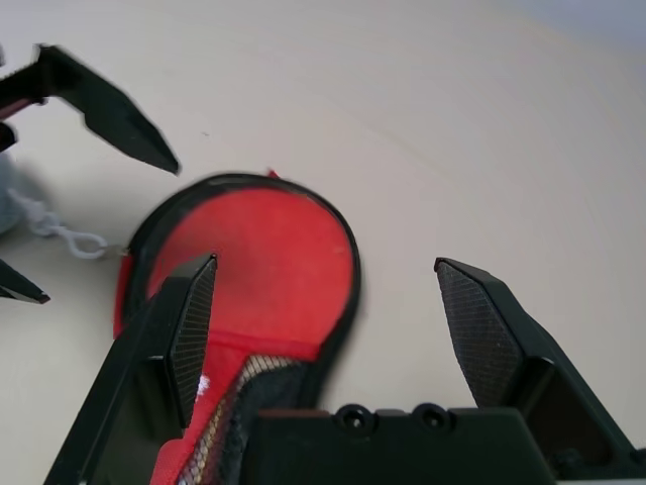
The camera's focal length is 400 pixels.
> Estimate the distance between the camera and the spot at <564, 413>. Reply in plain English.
The spot at <564, 413> sits about 7.7 cm away.
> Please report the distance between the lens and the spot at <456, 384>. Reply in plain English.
The spot at <456, 384> sits about 28.3 cm away.
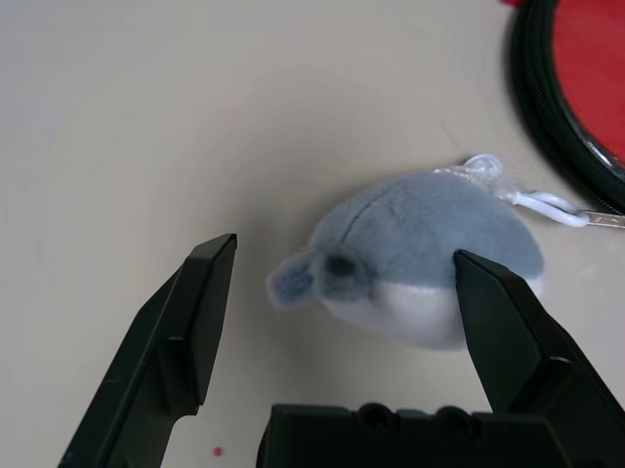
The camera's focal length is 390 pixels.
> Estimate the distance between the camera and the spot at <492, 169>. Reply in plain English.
The spot at <492, 169> sits about 19.9 cm away.
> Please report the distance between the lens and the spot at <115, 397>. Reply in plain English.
The spot at <115, 397> sits about 6.5 cm away.
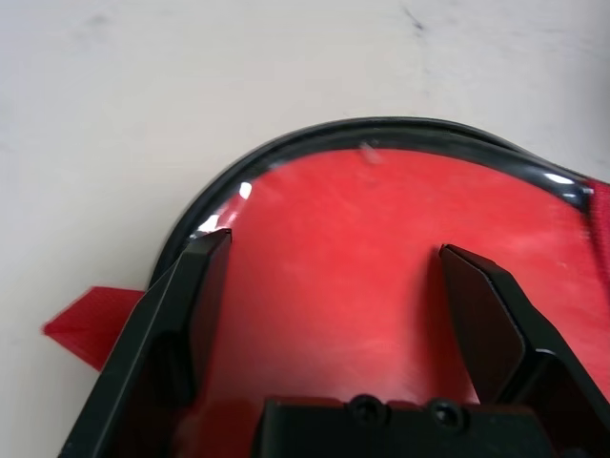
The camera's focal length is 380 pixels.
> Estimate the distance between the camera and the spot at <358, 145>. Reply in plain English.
The spot at <358, 145> sits about 14.4 cm away.
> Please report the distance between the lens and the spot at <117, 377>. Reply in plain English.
The spot at <117, 377> sits about 6.7 cm away.
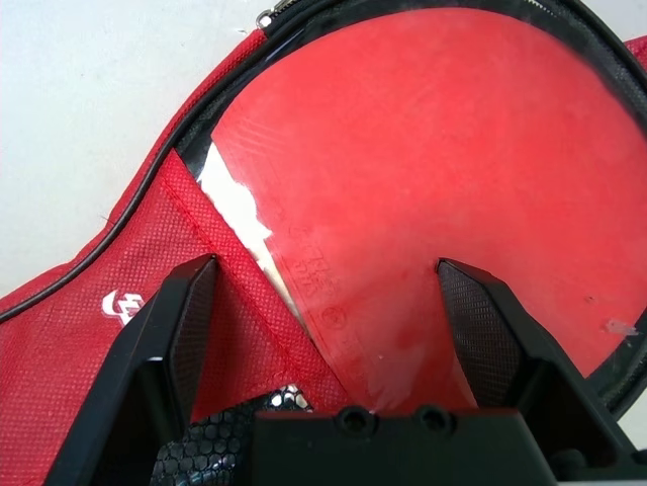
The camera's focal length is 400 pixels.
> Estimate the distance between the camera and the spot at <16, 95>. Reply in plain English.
The spot at <16, 95> sits about 15.2 cm away.
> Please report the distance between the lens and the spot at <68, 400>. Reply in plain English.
The spot at <68, 400> sits about 12.2 cm away.
